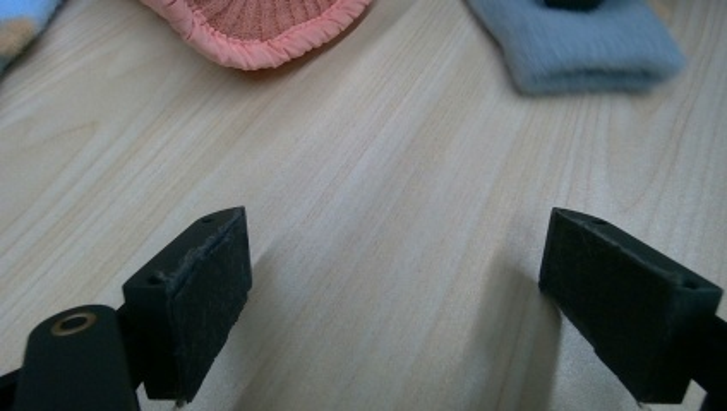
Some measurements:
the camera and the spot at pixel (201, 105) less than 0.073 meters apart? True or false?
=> False.
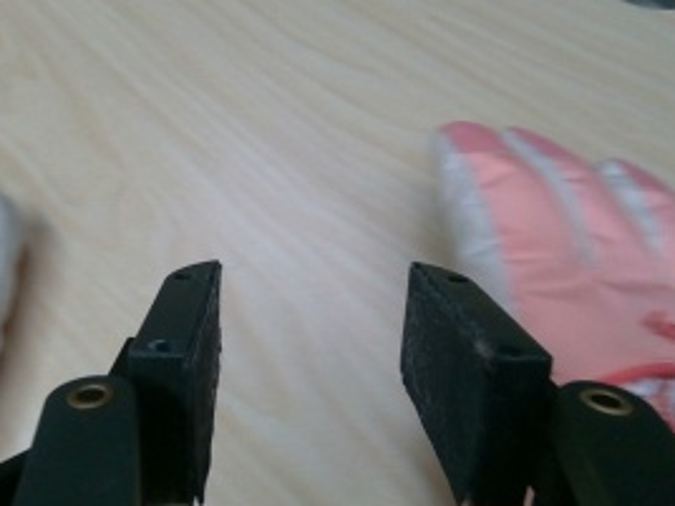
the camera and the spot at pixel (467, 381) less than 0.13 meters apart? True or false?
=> True.
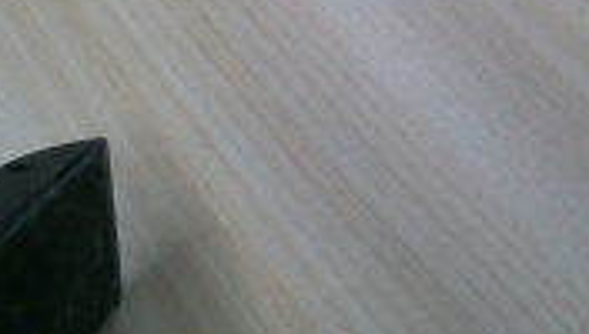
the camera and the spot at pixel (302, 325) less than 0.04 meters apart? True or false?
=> False.
